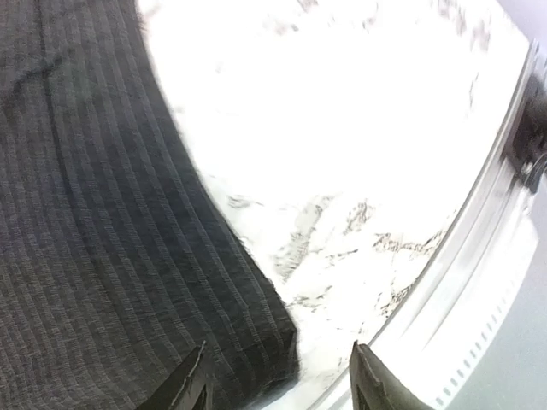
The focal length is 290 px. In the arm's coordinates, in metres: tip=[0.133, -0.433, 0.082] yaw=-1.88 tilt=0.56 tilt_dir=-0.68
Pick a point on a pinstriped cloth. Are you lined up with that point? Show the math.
Pinstriped cloth: pixel (124, 269)
Spot straight below the gripper: (256, 316)
Offset right in the image ≈ -0.074 m
Offset up in the image ≈ 0.026 m
Image right, in the arm's axes = (cos(yaw), sin(yaw)) = (cos(-1.88), sin(-1.88)) = (-0.304, -0.953)
Image up, in the arm's axes = (-sin(yaw), cos(yaw)) = (0.953, -0.304)
Move = offset right * image right + offset up * image up = -0.074 * (-0.304, -0.953) + 0.026 * (0.953, -0.304) = (0.047, 0.063) m
Target = tip + move = (0.133, -0.433) + (0.047, 0.063) = (0.180, -0.370) m
Length of the move = sqrt(0.047^2 + 0.063^2) = 0.079 m
Lined up (within 0.02 m)? 0.079 >= 0.02, so no
